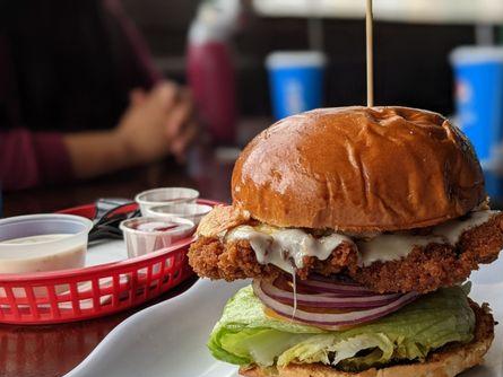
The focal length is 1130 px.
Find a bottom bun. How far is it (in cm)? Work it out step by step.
Location: (392, 374)
Edges: (241, 374), (487, 349)
Apparent span = √((487 − 241)² + (374 − 349)²) = 247 px
True span ≈ 10.9 cm
Depth = focal length × true span ÷ apparent span = 1130 × 10.9 ÷ 247 = 49.9 cm
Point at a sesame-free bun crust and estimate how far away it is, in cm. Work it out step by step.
Location: (358, 172)
Edges: (234, 174), (480, 169)
Apparent span = √((480 − 234)² + (174 − 169)²) = 246 px
True span ≈ 10.7 cm
Depth = focal length × true span ÷ apparent span = 1130 × 10.7 ÷ 246 = 49.2 cm
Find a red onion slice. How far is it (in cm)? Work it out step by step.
Location: (337, 316)
Edges: (266, 305), (415, 297)
Apparent span = √((415 − 266)² + (305 − 297)²) = 149 px
True span ≈ 6.6 cm
Depth = focal length × true span ÷ apparent span = 1130 × 6.6 ÷ 149 = 50.1 cm
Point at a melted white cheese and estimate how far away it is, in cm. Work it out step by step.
Location: (367, 248)
Edges: (227, 239), (496, 212)
Apparent span = √((496 − 227)² + (239 − 212)²) = 270 px
True span ≈ 11.7 cm
Depth = focal length × true span ÷ apparent span = 1130 × 11.7 ÷ 270 = 49.0 cm
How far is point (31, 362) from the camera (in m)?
0.514
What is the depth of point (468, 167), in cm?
50.7
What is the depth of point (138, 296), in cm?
58.1
